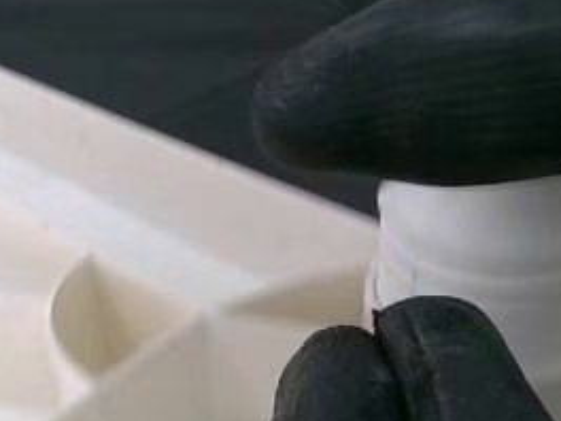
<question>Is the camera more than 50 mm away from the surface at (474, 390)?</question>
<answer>Yes.</answer>
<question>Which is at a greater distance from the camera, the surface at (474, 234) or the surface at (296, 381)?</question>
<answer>surface at (474, 234)</answer>
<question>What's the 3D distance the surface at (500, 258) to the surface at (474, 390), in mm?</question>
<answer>93</answer>
